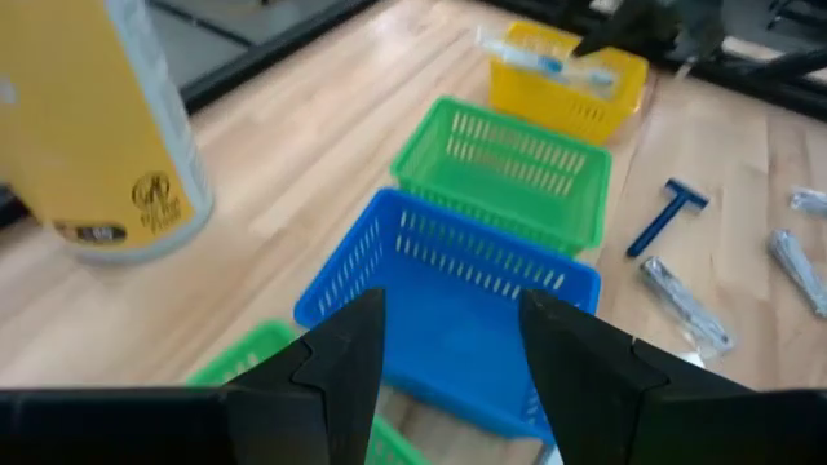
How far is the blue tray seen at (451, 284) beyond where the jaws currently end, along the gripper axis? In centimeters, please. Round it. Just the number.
18
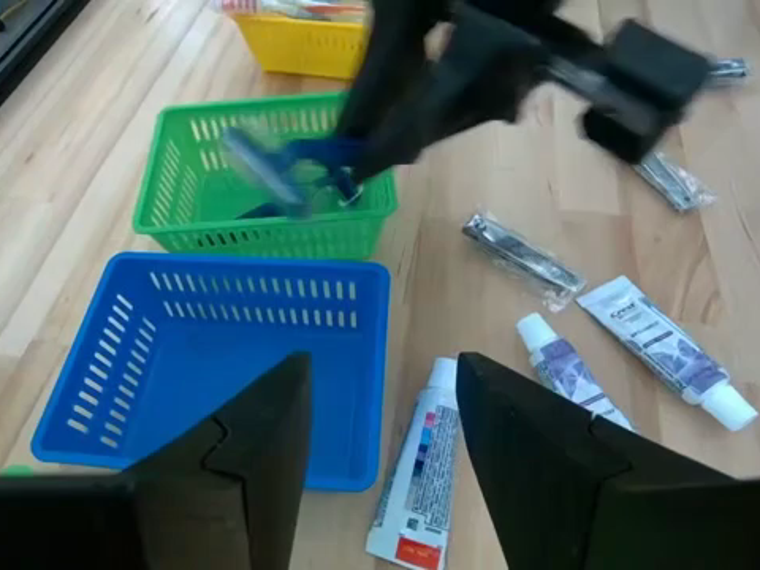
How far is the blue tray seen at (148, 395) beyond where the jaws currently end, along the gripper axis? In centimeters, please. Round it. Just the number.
16
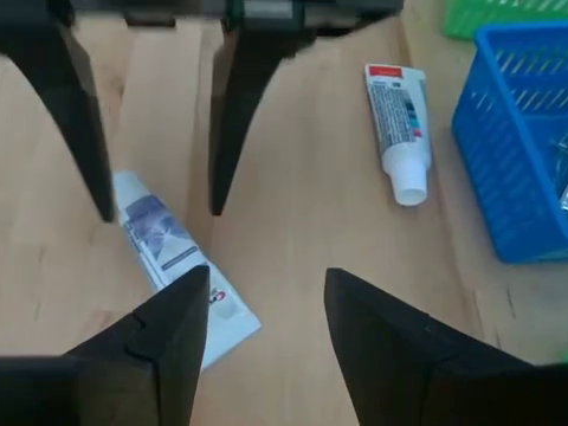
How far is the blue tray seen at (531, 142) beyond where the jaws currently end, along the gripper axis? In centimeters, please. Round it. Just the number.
6
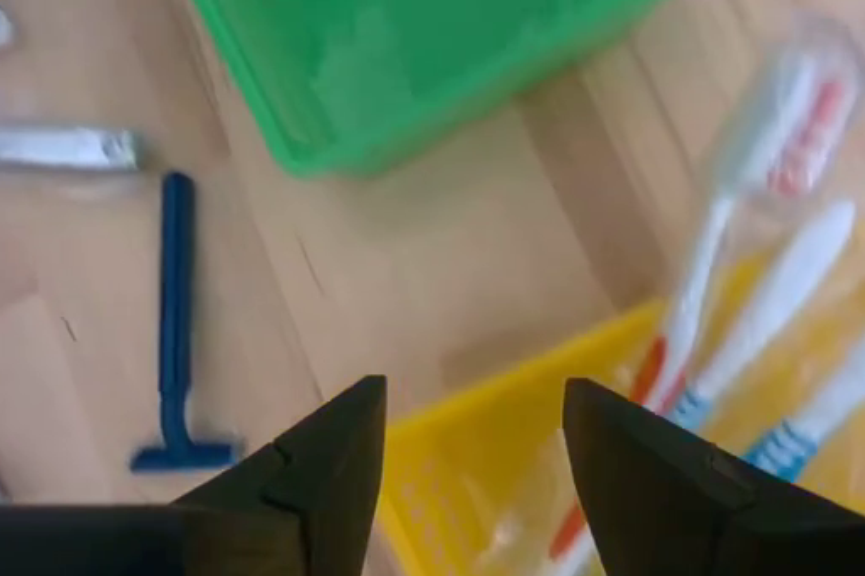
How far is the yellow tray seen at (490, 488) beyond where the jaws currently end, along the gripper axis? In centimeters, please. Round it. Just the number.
6
